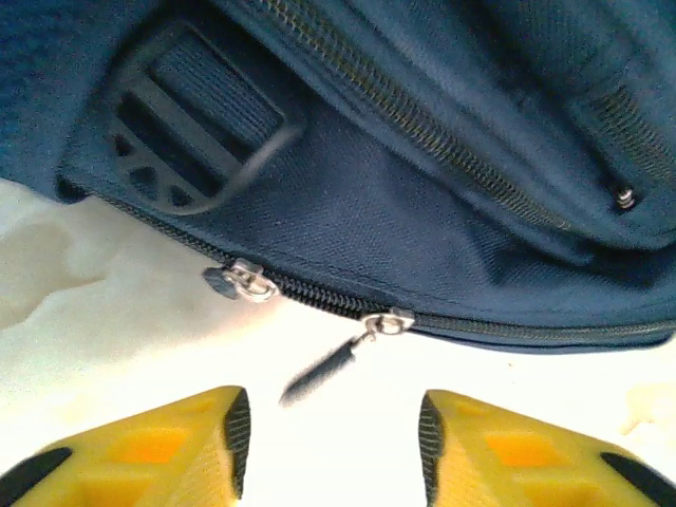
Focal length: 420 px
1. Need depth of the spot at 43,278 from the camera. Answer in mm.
It's 134 mm away.
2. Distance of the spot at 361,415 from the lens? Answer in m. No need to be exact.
The spot at 361,415 sits about 0.17 m away.
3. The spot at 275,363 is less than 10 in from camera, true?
yes
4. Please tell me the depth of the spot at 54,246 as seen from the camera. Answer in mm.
The depth is 135 mm.
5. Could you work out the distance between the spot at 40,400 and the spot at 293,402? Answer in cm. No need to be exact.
Close to 8 cm.
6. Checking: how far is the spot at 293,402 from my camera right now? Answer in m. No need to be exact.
I'd say 0.16 m.
